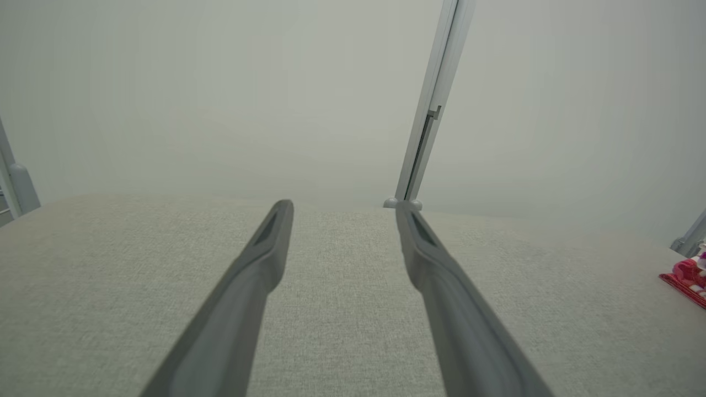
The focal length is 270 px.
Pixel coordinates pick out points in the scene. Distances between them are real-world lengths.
pixel 383,218 to pixel 73,382 dist:
35.2 cm
point-to-point distance pixel 258,191–pixel 503,116:
66.2 cm
shallower of pixel 534,208 and pixel 383,218:
pixel 383,218
